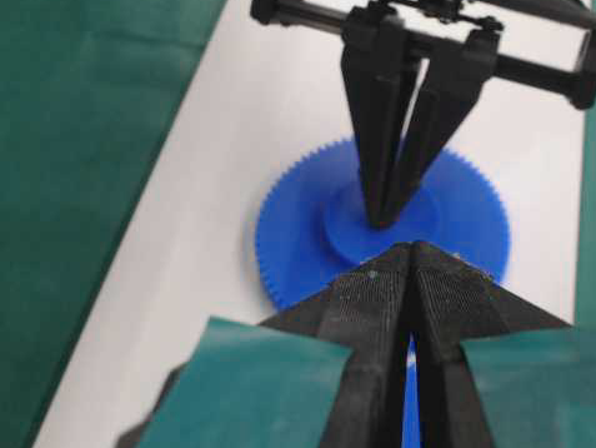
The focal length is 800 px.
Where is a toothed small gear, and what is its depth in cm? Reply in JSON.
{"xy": [315, 234], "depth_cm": 35.9}
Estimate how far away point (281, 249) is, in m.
0.35
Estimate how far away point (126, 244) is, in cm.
37.1
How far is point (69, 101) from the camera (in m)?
0.42
